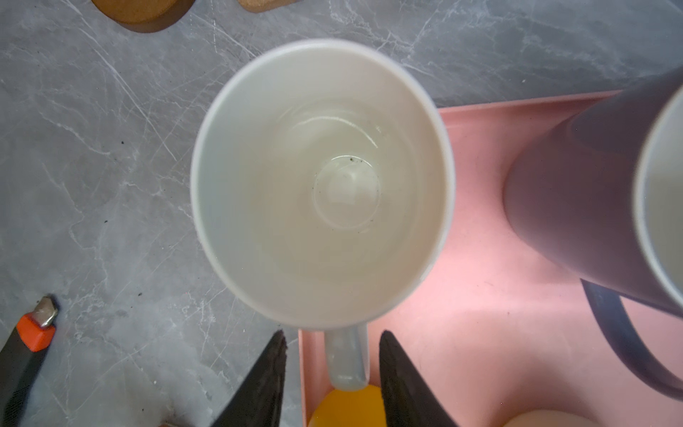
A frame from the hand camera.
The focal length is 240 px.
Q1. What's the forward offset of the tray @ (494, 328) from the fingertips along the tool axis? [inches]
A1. 1.9 inches from the fingertips.

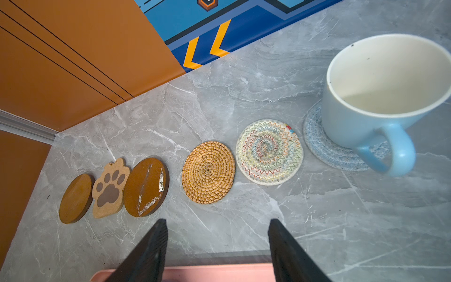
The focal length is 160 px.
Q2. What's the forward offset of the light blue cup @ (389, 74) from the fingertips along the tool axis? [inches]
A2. 4.6 inches from the fingertips.

